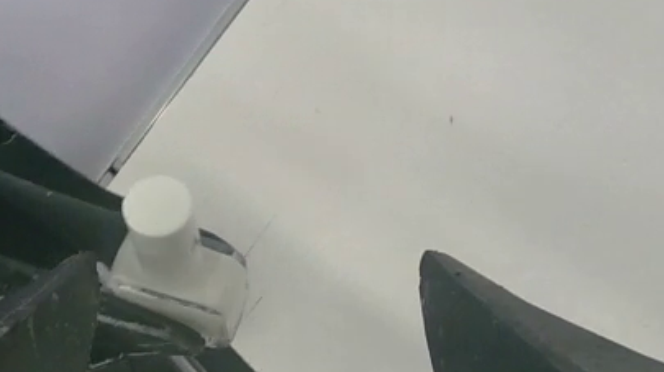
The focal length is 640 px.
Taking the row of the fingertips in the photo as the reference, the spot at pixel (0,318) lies below it.
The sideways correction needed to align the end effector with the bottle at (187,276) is 2 cm to the left.
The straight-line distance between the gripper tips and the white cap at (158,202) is 3 cm.
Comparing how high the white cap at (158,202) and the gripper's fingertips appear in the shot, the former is higher.
